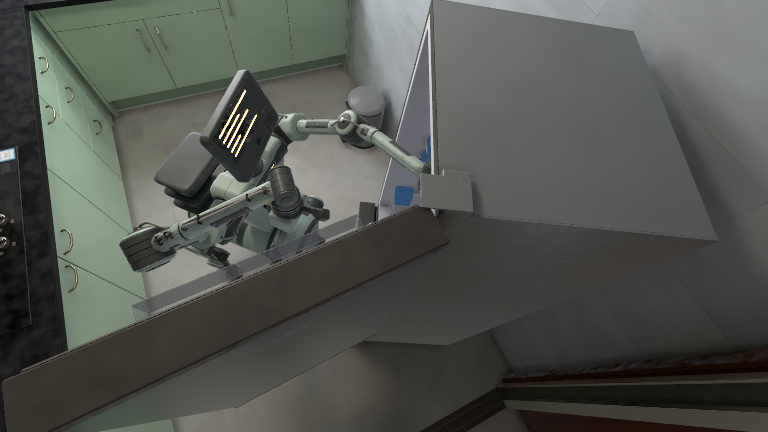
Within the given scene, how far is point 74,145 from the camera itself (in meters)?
1.73

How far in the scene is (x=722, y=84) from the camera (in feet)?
2.57

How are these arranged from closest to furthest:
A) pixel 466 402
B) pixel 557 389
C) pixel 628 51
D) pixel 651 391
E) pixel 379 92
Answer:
pixel 628 51
pixel 651 391
pixel 557 389
pixel 466 402
pixel 379 92

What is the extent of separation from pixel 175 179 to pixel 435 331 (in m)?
1.22

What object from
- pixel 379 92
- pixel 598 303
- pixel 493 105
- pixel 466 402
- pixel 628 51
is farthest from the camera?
pixel 379 92

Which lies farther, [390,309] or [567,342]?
[567,342]

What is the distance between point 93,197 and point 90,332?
0.74 m

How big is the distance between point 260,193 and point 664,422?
4.217ft

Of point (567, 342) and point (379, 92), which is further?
point (379, 92)

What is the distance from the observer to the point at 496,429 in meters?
1.92

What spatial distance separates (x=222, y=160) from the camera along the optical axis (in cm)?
92.2

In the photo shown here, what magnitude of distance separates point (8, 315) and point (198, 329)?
3.837ft

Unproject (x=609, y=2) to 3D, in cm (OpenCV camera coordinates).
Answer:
(59.1, -56.0, 94.0)

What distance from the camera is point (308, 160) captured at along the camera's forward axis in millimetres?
2491

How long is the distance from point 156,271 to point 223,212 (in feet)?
5.49

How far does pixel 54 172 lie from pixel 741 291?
2333 millimetres

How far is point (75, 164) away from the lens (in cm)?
167.4

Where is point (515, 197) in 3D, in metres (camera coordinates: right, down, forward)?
(0.222, -0.031, 0.604)

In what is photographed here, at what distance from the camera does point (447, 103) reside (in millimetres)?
677

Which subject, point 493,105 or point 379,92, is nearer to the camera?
point 493,105

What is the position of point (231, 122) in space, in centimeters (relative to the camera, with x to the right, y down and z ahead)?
(-39.4, -24.2, 92.8)

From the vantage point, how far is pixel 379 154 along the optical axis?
2596 mm

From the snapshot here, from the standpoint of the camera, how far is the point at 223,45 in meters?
2.30
